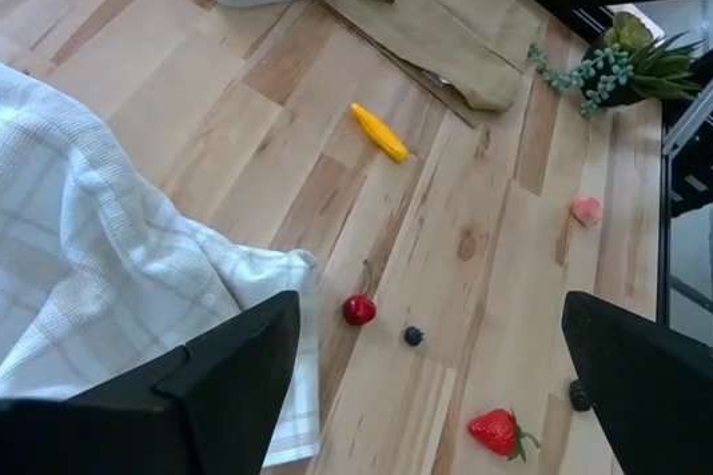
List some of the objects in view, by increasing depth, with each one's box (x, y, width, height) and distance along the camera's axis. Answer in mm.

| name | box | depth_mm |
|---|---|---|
| red cherry | [342, 295, 35, 31] | 310 |
| red strawberry | [467, 408, 74, 54] | 327 |
| blueberry | [403, 326, 22, 21] | 333 |
| yellow toy banana | [351, 103, 58, 60] | 379 |
| green succulent plant | [630, 33, 71, 67] | 489 |
| green succulent plant | [529, 43, 105, 74] | 506 |
| green succulent plant | [604, 12, 49, 41] | 512 |

